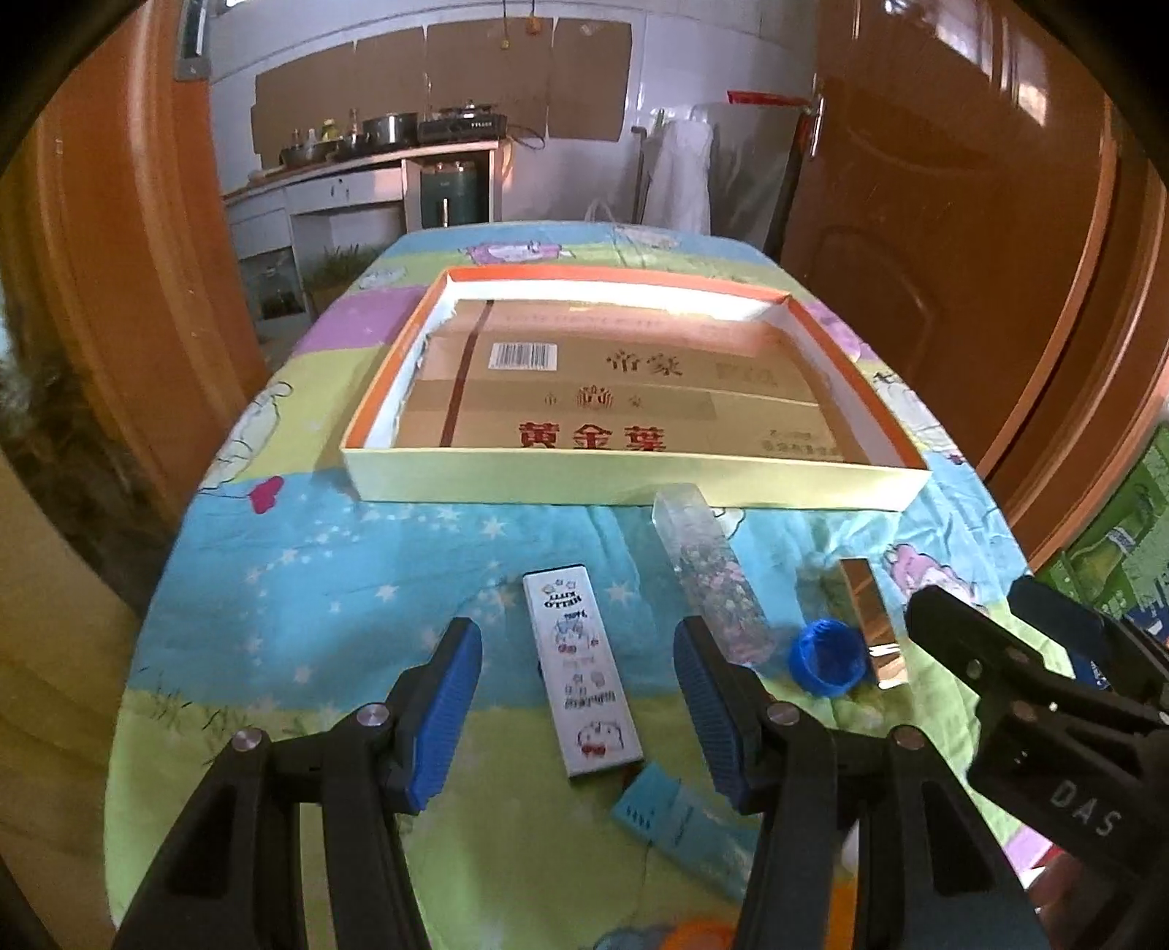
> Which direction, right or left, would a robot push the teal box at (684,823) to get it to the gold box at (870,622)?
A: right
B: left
A: right
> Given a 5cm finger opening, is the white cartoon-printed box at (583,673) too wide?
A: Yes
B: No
B: No
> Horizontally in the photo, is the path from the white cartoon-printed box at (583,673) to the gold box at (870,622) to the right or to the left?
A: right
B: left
A: right
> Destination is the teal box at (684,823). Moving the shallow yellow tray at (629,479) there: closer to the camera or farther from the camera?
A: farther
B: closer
B: closer
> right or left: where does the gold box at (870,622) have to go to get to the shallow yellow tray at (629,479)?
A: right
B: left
B: left
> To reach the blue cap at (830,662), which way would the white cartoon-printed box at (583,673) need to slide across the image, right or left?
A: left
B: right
B: right
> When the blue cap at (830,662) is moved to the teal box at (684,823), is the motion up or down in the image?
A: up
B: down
B: down
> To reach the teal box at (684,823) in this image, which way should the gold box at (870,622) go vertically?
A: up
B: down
B: down
